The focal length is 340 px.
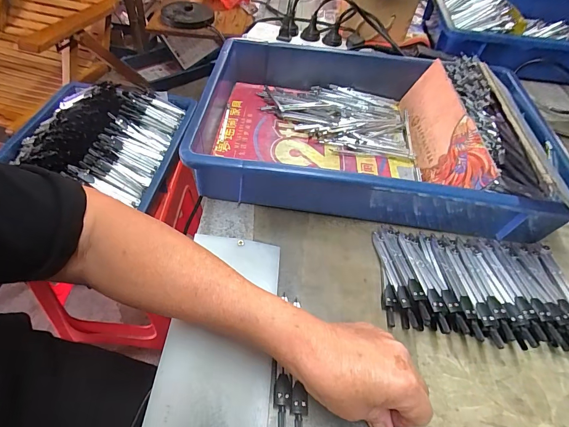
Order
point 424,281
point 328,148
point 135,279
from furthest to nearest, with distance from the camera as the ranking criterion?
point 328,148
point 424,281
point 135,279

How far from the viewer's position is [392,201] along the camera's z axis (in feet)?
1.337

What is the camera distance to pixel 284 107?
1.667 ft

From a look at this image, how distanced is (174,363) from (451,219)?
338 mm

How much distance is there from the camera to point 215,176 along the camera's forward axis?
1.152 feet

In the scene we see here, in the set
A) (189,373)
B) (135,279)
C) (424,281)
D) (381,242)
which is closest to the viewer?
(135,279)

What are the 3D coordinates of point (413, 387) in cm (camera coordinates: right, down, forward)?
(8.2, 11.4, 22.9)

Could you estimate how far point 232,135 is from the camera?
1.537 feet

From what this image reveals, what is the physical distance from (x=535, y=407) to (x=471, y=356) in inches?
2.18

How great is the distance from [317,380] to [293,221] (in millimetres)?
195

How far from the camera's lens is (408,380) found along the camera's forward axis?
0.754ft

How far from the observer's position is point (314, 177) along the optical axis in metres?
0.347

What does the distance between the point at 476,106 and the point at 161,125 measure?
50.8cm

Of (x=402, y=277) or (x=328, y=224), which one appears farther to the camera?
(x=328, y=224)

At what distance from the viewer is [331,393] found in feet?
0.764

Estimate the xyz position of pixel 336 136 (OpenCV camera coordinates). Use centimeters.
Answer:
(6.9, -10.9, 48.6)

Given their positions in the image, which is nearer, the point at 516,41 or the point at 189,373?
the point at 189,373

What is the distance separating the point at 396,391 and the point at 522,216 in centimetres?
25.0

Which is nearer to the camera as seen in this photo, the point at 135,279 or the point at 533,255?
the point at 135,279

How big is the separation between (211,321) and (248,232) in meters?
0.146

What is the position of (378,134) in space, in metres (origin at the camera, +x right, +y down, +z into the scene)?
(0.128, -0.111, 0.493)

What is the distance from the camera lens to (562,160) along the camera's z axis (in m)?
0.411

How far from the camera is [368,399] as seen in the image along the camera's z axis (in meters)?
0.231
